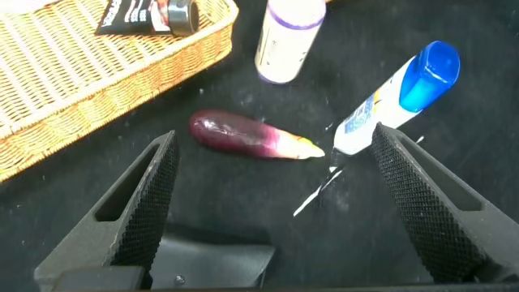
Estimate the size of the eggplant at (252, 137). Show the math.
True span: about 17.2 cm
Edge pixels: (190, 122), (323, 156)
Apparent span = sqrt((323 - 190)^2 + (156 - 122)^2) = 137 px
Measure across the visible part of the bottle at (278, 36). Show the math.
True span: about 6.1 cm
Edge pixels: (261, 33), (311, 44)
Apparent span = sqrt((311 - 261)^2 + (44 - 33)^2) = 51 px
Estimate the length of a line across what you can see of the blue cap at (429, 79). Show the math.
True span: about 3.7 cm
Edge pixels: (411, 61), (443, 93)
Apparent span = sqrt((443 - 411)^2 + (93 - 61)^2) = 45 px
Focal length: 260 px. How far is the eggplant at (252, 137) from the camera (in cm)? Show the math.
Depth = focal length * true span / apparent span = 260 * 17.2 / 137 = 32.6 cm
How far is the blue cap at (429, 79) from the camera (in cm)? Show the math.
Depth = focal length * true span / apparent span = 260 * 3.7 / 45 = 21.4 cm
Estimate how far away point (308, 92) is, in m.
0.380
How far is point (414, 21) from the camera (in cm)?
47.2
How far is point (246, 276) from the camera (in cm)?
25.0
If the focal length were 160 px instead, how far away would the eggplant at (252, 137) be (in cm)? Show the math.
Depth = focal length * true span / apparent span = 160 * 17.2 / 137 = 20.1 cm
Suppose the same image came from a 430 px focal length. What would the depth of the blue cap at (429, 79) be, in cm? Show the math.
Depth = focal length * true span / apparent span = 430 * 3.7 / 45 = 35.4 cm
